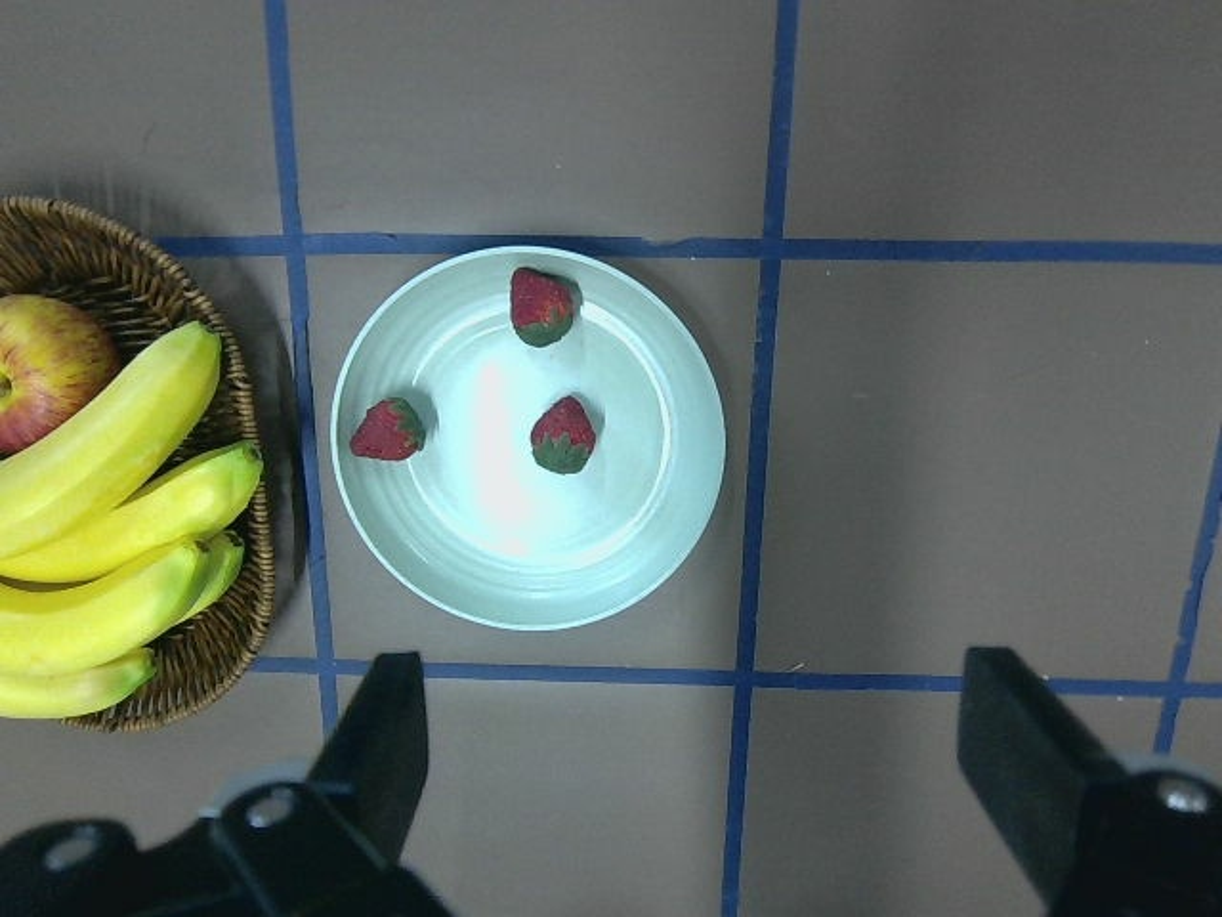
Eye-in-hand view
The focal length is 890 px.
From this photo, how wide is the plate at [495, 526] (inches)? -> approximately 7.7 inches
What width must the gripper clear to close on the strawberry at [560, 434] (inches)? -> approximately 1.3 inches
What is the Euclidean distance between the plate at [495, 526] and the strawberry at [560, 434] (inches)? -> approximately 2.9 inches
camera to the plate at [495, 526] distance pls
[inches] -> approximately 18.7 inches
